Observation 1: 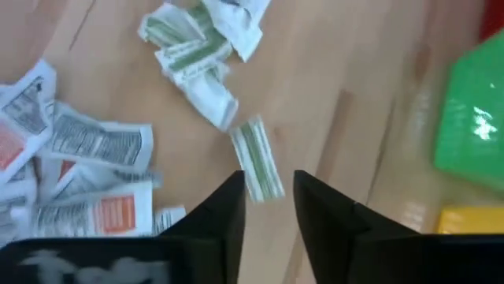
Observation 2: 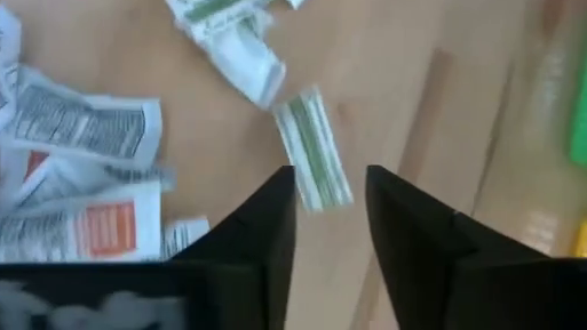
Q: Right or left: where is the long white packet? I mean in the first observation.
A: left
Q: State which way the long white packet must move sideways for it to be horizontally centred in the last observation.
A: right
